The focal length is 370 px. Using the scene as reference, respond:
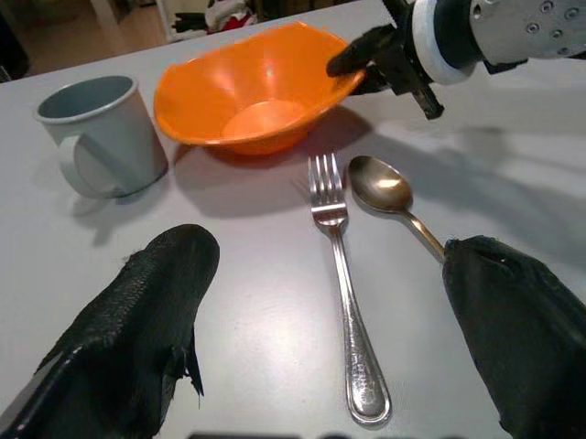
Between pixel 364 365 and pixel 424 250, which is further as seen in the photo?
pixel 424 250

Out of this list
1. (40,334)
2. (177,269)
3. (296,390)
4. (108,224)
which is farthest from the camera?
(108,224)

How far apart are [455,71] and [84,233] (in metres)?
0.29

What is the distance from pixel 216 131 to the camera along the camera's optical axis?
1.200 feet

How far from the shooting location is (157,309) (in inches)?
2.63

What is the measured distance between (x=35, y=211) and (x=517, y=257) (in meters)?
0.37

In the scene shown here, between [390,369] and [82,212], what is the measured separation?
275mm

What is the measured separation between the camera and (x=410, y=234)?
0.25m

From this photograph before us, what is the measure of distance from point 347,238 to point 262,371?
104 millimetres

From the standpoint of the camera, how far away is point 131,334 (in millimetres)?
61

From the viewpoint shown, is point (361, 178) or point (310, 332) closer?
point (310, 332)

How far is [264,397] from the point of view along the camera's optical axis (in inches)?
7.44

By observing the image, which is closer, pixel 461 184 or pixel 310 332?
pixel 310 332

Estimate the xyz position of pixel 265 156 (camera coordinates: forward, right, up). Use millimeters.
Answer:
(336, -28, 58)

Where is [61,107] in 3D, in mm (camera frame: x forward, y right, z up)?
(313, -198, 96)

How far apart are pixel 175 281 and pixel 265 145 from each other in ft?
0.77

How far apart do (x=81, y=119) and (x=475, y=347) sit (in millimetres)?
287

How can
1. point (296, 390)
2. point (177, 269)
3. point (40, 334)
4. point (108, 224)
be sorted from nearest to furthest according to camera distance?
point (177, 269), point (296, 390), point (40, 334), point (108, 224)

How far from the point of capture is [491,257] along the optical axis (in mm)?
80

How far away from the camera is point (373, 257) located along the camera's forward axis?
0.24m

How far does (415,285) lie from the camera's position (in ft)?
0.73

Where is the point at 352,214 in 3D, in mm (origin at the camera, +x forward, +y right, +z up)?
(271, 40, 5)

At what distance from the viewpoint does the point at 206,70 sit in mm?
382
